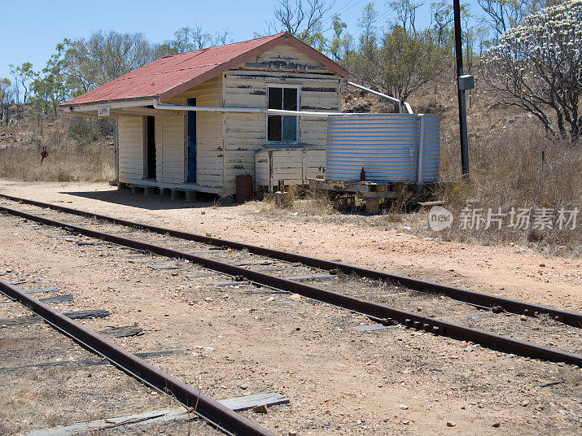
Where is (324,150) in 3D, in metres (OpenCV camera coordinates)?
(0.88, -1.80, 18.54)

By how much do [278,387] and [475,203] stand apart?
9742mm

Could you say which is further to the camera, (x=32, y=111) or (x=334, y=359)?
(x=32, y=111)

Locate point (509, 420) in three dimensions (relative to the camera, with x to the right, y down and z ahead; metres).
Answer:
(1.34, 1.25, 4.31)

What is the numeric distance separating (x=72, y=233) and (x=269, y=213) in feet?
14.7

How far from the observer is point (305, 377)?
16.7ft

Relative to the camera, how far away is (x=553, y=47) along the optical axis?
22.9 metres

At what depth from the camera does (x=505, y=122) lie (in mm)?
36612

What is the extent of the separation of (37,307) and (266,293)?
2.43 m

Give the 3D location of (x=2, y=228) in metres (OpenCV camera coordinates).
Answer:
(-5.58, 0.20, 13.48)

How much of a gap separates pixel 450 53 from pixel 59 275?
149 ft

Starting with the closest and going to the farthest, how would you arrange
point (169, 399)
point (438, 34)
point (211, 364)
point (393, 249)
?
1. point (169, 399)
2. point (211, 364)
3. point (393, 249)
4. point (438, 34)

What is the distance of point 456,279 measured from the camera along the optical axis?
865 centimetres

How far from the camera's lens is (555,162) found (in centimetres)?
1514

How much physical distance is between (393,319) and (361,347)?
0.87 m

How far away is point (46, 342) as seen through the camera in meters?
5.86

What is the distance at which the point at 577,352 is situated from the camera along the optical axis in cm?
566

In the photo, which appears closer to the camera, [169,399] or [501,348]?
[169,399]

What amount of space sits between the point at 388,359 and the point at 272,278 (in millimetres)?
2869

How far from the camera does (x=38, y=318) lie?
259 inches

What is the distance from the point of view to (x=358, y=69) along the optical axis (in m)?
43.7

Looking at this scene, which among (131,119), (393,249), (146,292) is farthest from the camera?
(131,119)

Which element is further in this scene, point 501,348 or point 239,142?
point 239,142
